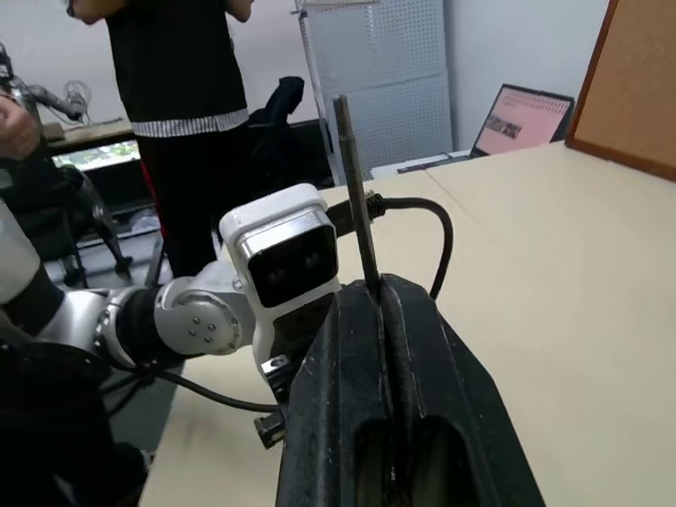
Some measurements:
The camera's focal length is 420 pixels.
Need the farther of pixel (415, 481) and pixel (75, 378) from the camera. Answer in a sentence. Answer: Pixel (75, 378) is more distant.
From where the camera is, is pixel (539, 123) the more distant one compared to pixel (492, 120)? (yes/no) Answer: No
What's the as-the-crow-flies distance from pixel (356, 289) to pixel (539, 123)? Round it. Tell me briefly. Answer: Best guess: 42 inches.
Kindly provide the distance between pixel (492, 120) and pixel (415, 481). Round it. Answer in a sentence. Answer: The distance is about 49 inches.
